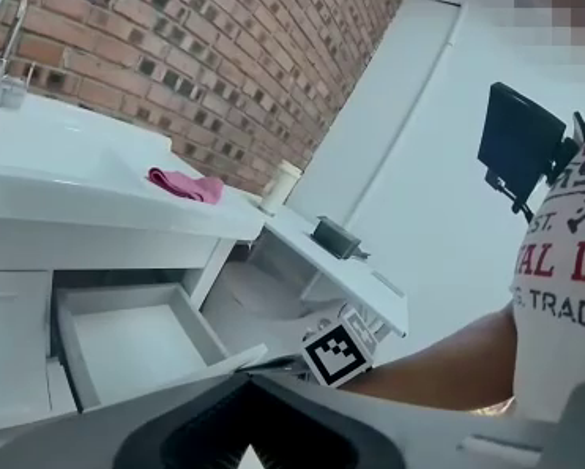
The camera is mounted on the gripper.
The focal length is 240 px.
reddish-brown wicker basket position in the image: Not in the image
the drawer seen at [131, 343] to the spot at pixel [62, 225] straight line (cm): 27.0
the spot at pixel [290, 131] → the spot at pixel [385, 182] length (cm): 59.6
